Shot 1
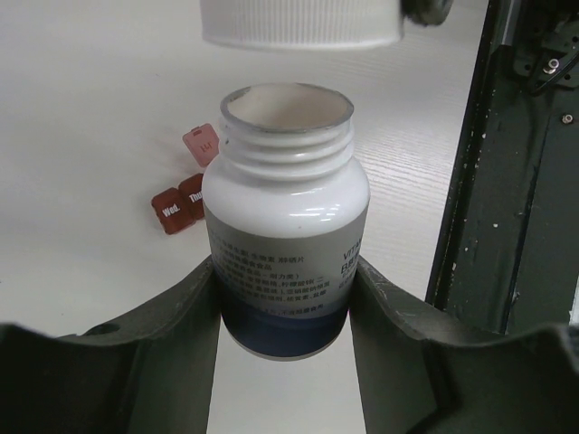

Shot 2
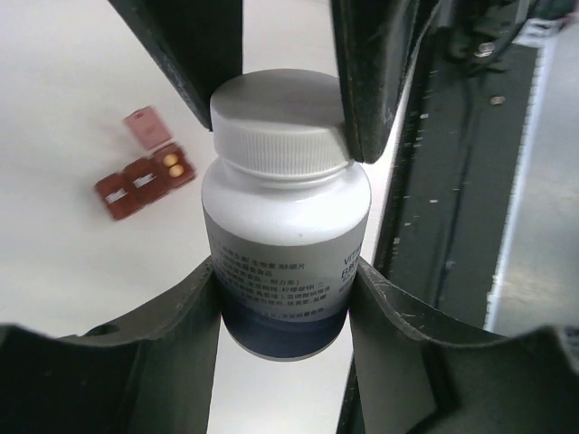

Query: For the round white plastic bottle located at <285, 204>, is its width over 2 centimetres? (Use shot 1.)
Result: yes
